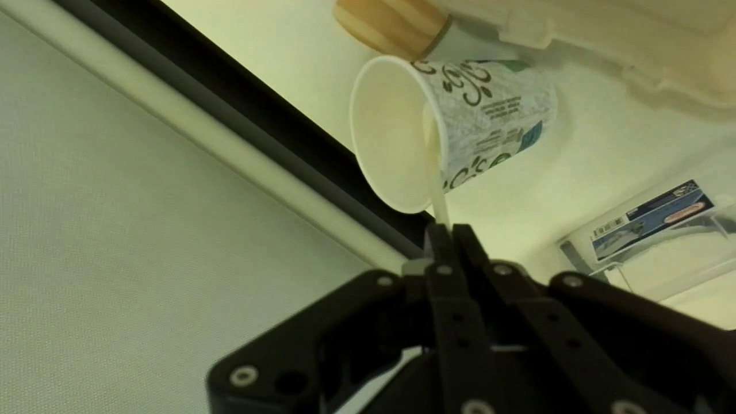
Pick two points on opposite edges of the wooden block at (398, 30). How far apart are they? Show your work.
Physical size ≈ 6.6 cm
Edges: (345, 30), (442, 30)
Size in the image = 442 − 345 = 97 px
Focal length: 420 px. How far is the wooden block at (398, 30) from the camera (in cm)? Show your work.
Distance from the camera = focal length × physical size / size in the image = 420 × 6.6 / 97 = 28.6 cm
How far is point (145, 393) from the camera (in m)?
0.24
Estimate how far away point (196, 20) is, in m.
0.31
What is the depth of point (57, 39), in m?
0.33
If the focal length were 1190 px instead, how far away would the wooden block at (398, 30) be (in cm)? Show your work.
Distance from the camera = focal length × physical size / size in the image = 1190 × 6.6 / 97 = 81.0 cm
